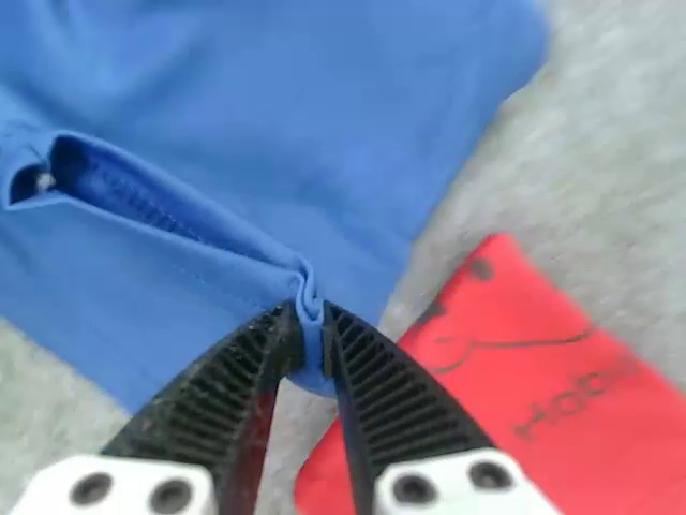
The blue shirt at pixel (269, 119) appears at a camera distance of 18 cm.
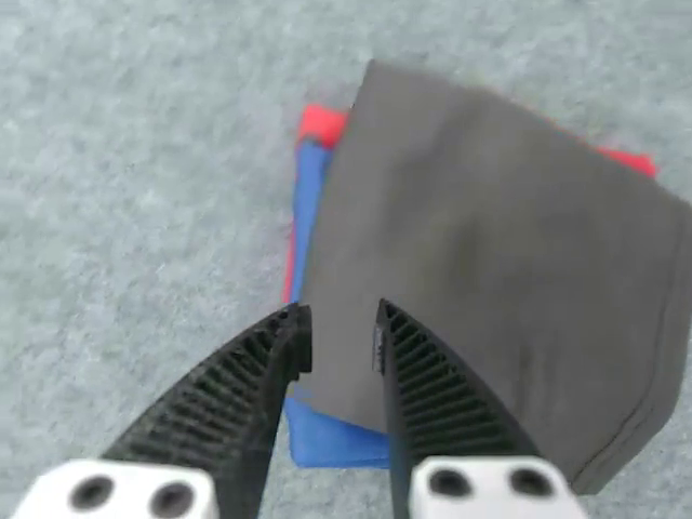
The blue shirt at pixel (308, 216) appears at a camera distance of 21 cm.
